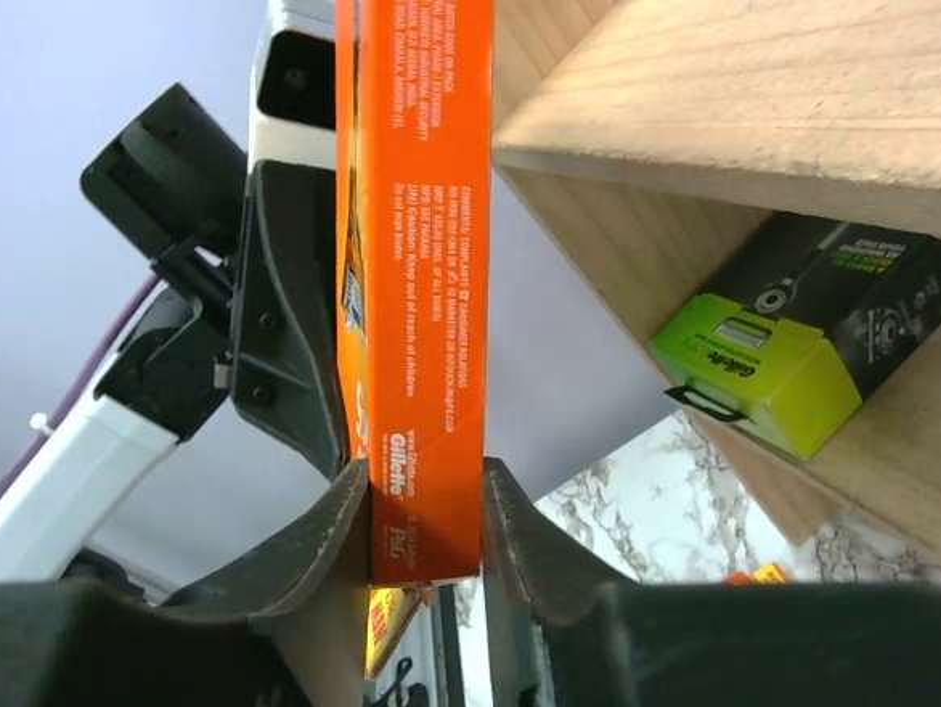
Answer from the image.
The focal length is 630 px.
Input: Work out how far the orange pack @ <413, 57> is from the camera's viewpoint. Answer in a sentence.
Output: In camera coordinates, the orange pack @ <413, 57> has a depth of 11.3 cm.
Input: is it lined up with the orange pack @ <413, 57> within 4.7 cm or not
Reply YES or NO.
Output: NO
